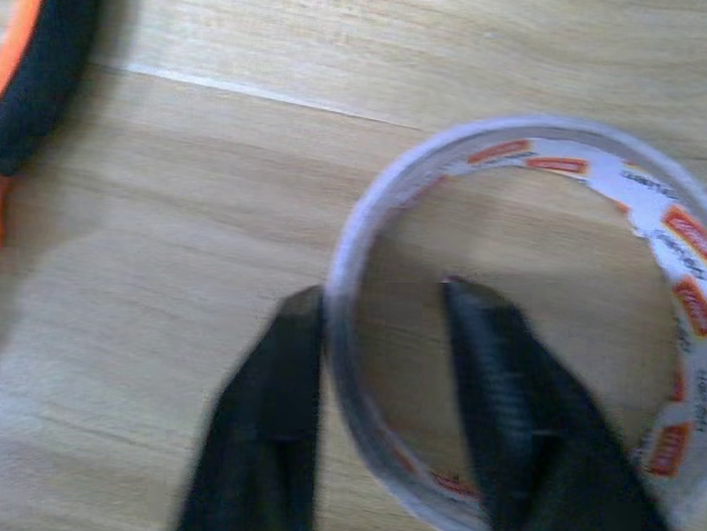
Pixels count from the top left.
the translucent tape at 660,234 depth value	10.5cm
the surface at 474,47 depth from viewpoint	11.7cm
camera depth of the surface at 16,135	10.4cm
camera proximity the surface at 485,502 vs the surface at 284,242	the surface at 485,502
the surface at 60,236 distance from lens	11.4cm
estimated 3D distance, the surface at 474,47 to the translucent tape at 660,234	6.5cm
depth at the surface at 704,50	11.6cm
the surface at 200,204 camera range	11.5cm
